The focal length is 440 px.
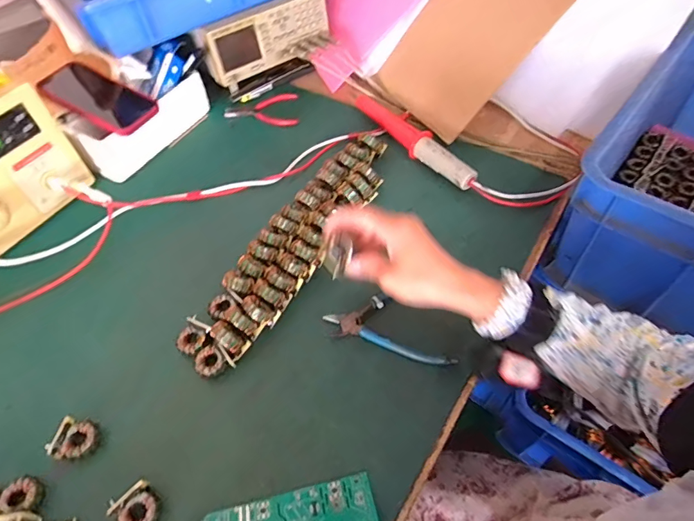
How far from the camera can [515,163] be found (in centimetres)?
65.8

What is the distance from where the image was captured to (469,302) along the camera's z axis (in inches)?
15.38

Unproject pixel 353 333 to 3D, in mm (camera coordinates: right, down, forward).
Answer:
(7, 81, 490)

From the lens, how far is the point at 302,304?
1.725 ft

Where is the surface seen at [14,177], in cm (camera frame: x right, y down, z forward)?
(-41.3, -10.2, 54.8)

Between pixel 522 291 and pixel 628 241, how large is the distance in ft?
0.623

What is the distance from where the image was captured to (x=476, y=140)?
2.243 feet

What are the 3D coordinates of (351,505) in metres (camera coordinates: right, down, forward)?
(0.004, 0.216, 0.389)

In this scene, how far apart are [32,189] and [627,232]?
71.7 centimetres

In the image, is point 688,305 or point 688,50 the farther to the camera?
point 688,50

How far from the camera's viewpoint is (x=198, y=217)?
597 millimetres

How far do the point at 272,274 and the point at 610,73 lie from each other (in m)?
0.556

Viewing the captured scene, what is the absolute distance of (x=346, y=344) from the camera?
0.486 m

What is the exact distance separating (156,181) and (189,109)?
0.129m

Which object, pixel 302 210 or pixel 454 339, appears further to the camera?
pixel 302 210

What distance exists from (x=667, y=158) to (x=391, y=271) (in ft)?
1.947

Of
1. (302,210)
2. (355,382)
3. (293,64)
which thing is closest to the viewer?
(355,382)

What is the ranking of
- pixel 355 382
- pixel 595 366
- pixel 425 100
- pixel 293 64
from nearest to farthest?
1. pixel 595 366
2. pixel 355 382
3. pixel 425 100
4. pixel 293 64

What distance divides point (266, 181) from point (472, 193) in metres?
0.293

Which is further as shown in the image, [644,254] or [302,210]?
[302,210]

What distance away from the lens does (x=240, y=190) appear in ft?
2.083

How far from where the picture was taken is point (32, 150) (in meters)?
0.553

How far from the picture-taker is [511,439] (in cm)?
82.2
